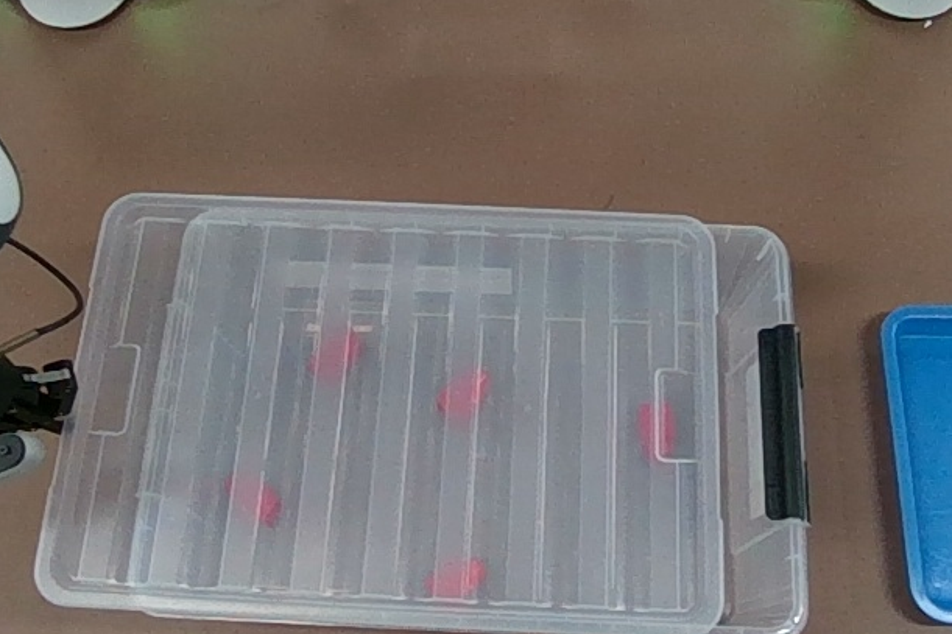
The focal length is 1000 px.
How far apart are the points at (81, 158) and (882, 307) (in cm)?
97.6
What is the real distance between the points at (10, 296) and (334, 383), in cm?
48.4
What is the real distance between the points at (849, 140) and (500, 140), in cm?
42.6
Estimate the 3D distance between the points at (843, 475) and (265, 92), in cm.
82.6
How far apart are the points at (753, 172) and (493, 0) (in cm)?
40.0
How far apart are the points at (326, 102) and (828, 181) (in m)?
0.62
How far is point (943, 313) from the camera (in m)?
1.12
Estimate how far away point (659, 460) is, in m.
0.91
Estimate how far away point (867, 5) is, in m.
1.29
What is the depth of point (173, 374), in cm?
94.0
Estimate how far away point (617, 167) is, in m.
1.22
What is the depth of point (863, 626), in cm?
102.6
